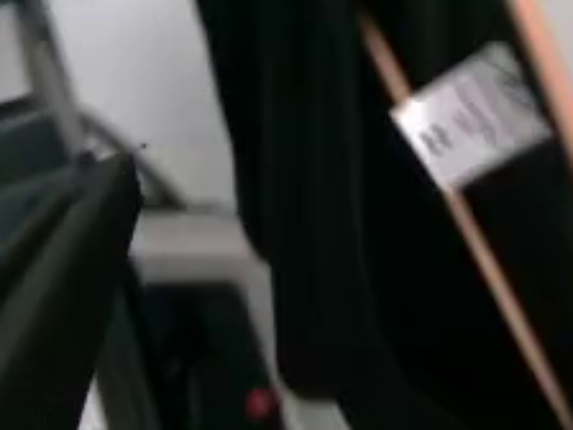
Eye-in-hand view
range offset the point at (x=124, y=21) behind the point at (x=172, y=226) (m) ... 0.353
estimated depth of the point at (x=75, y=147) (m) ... 0.443
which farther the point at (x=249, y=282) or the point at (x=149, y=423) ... point at (x=249, y=282)
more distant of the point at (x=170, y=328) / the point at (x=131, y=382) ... point at (x=170, y=328)
